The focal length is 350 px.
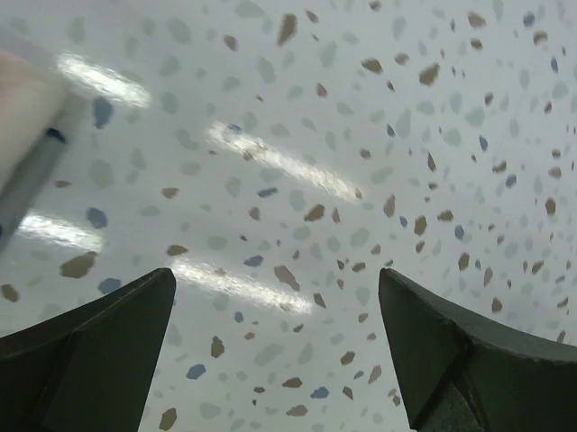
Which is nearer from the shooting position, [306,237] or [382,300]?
[382,300]

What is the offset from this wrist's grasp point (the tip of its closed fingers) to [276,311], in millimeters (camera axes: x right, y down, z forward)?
(-7, 56, 156)

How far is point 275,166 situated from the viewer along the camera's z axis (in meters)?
0.283

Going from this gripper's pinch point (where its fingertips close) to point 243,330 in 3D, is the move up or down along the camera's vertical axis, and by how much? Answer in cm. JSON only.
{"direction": "down", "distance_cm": 7.0}

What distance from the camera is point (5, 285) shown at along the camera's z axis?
0.774 feet

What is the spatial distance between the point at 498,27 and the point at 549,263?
0.877 ft

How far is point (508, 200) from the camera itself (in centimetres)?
36.9

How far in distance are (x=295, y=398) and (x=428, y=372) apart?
0.861 ft

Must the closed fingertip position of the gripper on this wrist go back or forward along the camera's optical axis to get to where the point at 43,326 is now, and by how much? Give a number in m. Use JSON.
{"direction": "back", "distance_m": 0.063}

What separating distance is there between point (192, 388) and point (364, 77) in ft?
0.976

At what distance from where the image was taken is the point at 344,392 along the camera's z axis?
13.43 inches

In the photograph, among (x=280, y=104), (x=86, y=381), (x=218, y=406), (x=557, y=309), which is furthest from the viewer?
(x=557, y=309)

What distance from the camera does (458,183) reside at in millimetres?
344

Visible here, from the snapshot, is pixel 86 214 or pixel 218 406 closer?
pixel 86 214

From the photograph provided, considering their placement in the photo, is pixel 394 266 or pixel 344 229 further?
pixel 394 266

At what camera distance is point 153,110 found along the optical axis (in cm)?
24.8

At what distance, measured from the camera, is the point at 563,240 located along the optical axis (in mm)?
407

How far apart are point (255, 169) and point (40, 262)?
16.5 centimetres

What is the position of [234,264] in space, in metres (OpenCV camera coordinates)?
(-0.048, 0.037, 0.285)

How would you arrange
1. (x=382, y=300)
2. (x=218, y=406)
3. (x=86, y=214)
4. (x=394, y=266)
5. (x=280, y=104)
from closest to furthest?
1. (x=382, y=300)
2. (x=86, y=214)
3. (x=280, y=104)
4. (x=218, y=406)
5. (x=394, y=266)

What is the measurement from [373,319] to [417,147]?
16.9 cm

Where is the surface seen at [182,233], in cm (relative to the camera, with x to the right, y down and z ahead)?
(-8.5, 1.1, 26.8)

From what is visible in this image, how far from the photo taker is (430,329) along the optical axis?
0.095m

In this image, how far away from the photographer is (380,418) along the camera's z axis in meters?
0.362

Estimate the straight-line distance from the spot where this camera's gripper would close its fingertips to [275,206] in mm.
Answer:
144

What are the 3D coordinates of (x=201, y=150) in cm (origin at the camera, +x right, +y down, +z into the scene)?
(-6.9, -5.1, 26.3)

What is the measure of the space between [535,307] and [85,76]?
50.1 cm
